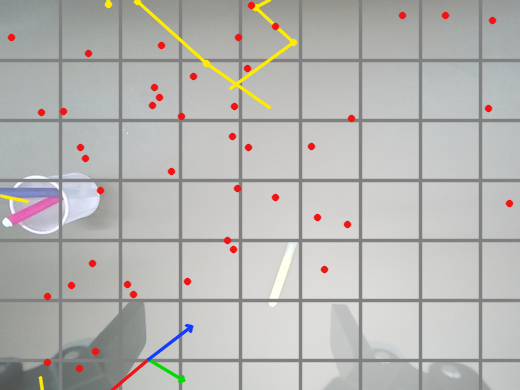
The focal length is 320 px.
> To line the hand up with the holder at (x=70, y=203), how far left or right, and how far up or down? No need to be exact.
left 28 centimetres, up 1 centimetre
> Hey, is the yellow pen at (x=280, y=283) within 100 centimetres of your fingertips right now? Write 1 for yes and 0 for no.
1
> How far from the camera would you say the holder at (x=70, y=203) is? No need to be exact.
about 48 centimetres
